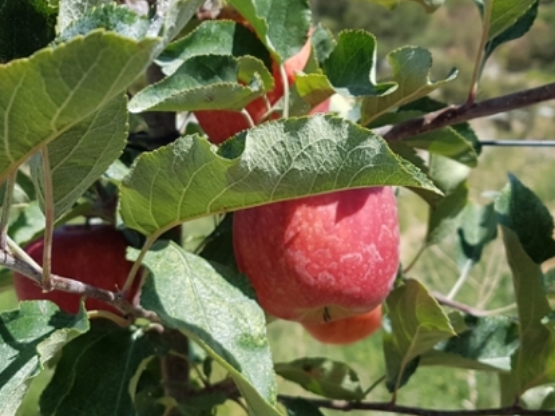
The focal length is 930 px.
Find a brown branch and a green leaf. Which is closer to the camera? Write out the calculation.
Brown branch: at (423, 412), depth ≈ 49.9 cm
Green leaf: at (257, 171), depth ≈ 32.2 cm
Compare the depths: 32.2 < 49.9
Closer: green leaf
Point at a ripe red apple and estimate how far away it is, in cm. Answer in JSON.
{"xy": [320, 253], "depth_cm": 40.6}
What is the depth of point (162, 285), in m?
0.346
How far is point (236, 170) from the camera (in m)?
0.321
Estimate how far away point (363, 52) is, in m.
0.396
